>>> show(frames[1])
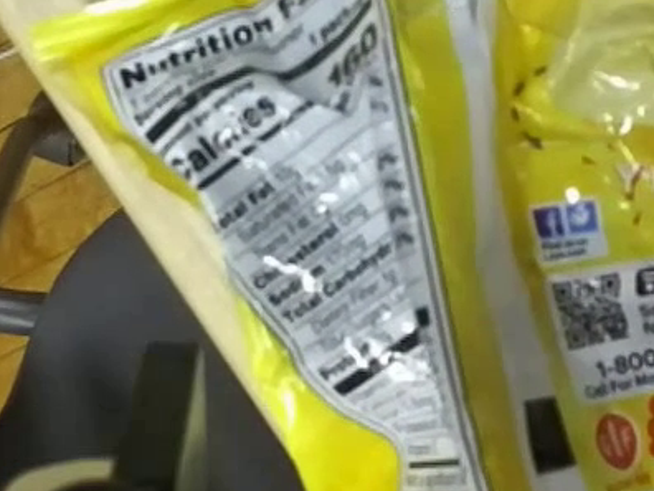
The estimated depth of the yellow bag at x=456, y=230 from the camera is seventeen centimetres.
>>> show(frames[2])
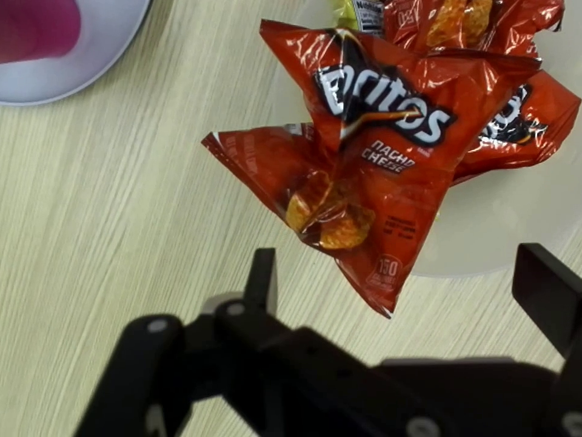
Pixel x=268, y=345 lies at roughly ten centimetres from the camera.
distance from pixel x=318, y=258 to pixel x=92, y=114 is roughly twenty-two centimetres
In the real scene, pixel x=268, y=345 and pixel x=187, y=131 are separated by thirty centimetres, point to point.
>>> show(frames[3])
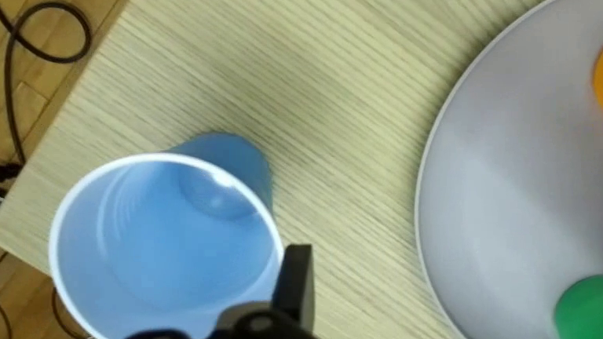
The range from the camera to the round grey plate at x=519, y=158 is thirty-three centimetres.
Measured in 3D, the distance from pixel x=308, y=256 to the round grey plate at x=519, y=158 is twenty-two centimetres.
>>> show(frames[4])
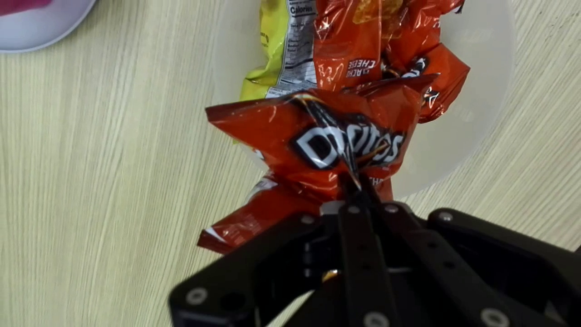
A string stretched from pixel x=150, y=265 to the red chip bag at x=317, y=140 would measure thirty-nine centimetres.
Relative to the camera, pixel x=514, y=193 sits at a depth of thirty-four centimetres.
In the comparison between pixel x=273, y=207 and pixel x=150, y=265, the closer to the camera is pixel x=273, y=207.
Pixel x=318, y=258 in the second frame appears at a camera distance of thirty-eight centimetres.
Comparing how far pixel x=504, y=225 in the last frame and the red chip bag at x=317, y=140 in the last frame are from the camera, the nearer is the red chip bag at x=317, y=140 in the last frame.
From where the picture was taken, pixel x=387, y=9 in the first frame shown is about seventeen centimetres away.
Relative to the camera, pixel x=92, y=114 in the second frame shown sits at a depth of thirty-eight centimetres.
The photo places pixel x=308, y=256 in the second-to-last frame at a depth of fifteen centimetres.
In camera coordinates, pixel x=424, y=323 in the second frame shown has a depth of thirty-seven centimetres.
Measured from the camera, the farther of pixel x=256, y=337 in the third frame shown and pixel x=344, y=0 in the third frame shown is pixel x=344, y=0 in the third frame shown.
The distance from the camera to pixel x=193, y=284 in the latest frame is nine centimetres.
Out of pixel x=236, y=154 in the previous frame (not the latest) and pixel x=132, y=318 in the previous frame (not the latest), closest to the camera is pixel x=132, y=318 in the previous frame (not the latest).
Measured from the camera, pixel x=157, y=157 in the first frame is eighteen centimetres away.
